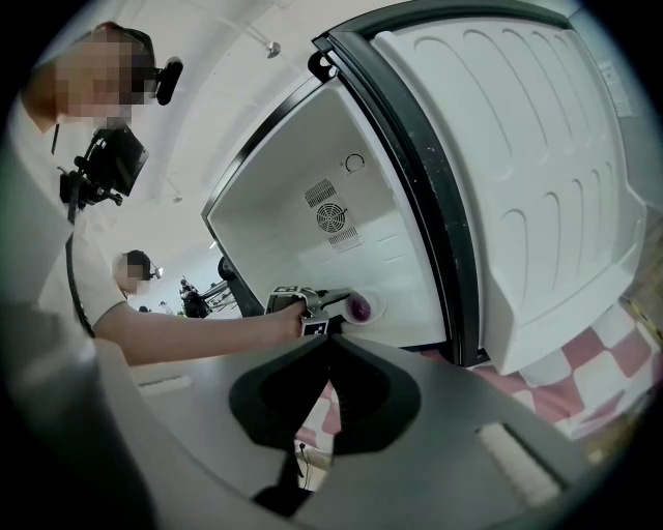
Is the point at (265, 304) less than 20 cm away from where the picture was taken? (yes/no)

no

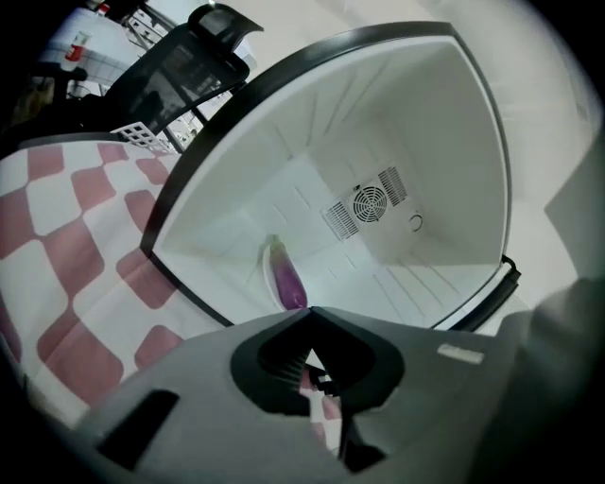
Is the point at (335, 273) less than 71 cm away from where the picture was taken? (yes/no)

yes

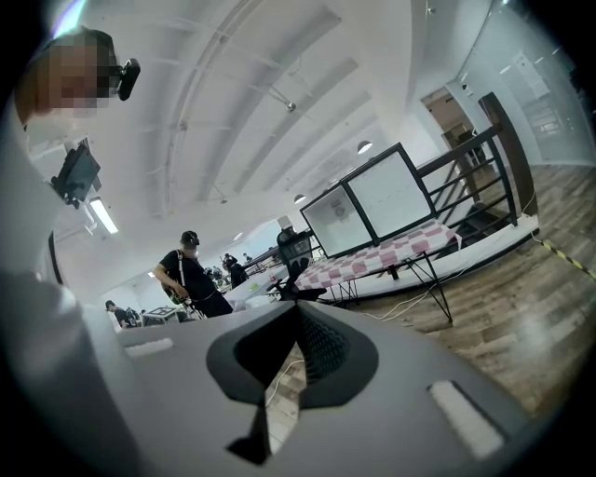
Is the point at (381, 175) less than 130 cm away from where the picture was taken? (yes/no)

yes

